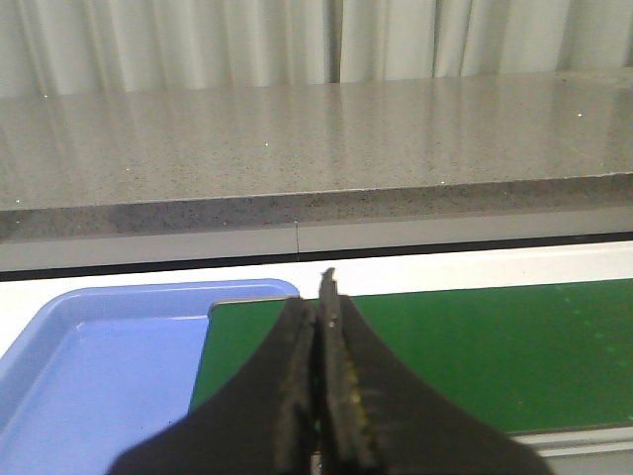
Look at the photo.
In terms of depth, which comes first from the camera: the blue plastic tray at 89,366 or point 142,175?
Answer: The blue plastic tray at 89,366.
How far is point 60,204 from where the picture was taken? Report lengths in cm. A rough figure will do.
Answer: 56 cm.
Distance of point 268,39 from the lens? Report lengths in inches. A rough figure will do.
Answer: 42 in.
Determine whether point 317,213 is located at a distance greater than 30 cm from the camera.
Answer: Yes.
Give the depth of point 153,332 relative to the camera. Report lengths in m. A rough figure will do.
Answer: 0.50 m.
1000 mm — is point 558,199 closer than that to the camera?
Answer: Yes.
